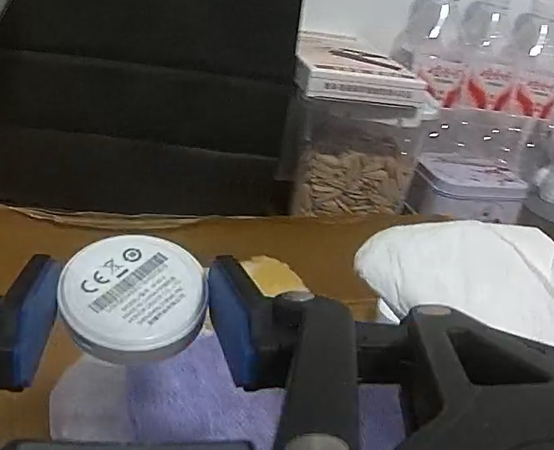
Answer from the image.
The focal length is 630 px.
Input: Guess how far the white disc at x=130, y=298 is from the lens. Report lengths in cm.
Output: 13.4cm
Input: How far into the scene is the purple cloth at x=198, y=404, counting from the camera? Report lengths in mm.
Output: 235mm
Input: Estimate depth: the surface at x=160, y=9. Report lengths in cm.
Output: 44.0cm
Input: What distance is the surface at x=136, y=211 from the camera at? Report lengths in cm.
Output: 50.1cm
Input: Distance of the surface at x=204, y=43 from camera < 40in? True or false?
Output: True
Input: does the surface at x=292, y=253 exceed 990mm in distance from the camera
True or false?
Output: False
